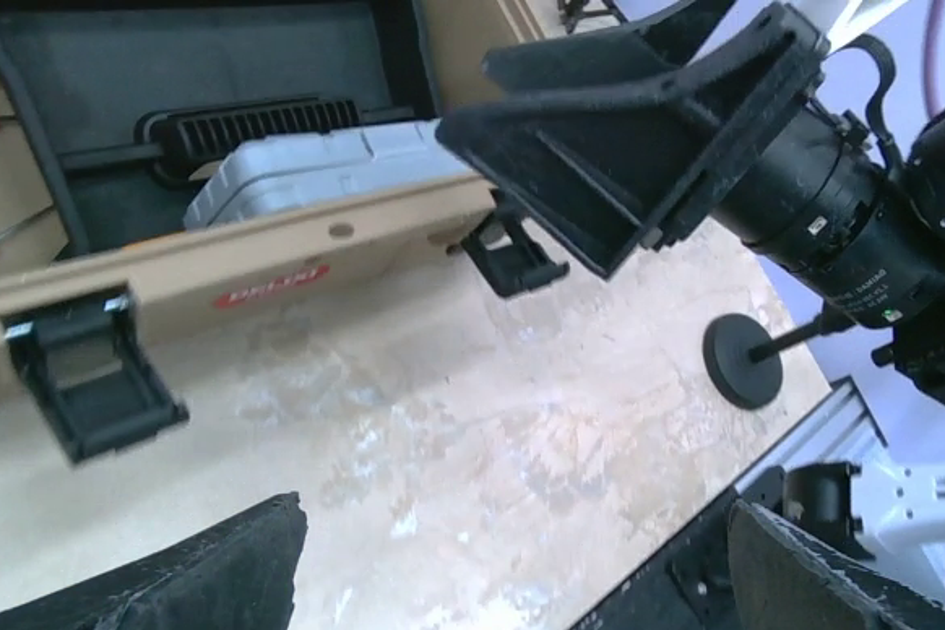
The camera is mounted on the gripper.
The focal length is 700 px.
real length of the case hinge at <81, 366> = 6.8 centimeters
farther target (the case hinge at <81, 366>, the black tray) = The black tray
